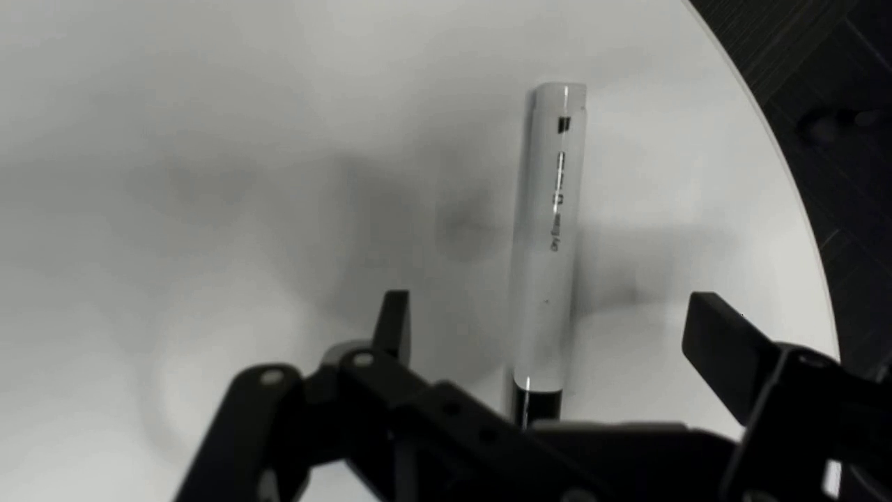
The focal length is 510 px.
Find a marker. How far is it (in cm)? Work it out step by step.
Pixel: (543, 249)
Endpoints: (512, 252), (573, 257)
Apparent size = sqrt((573 - 512)^2 + (257 - 252)^2) = 61 px
Physical size ≈ 2.1 cm
Distance from the camera = focal length * physical size / apparent size = 510 * 2.1 / 61 = 17.6 cm
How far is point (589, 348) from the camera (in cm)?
18.7
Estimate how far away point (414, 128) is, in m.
0.169
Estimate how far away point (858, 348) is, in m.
1.039
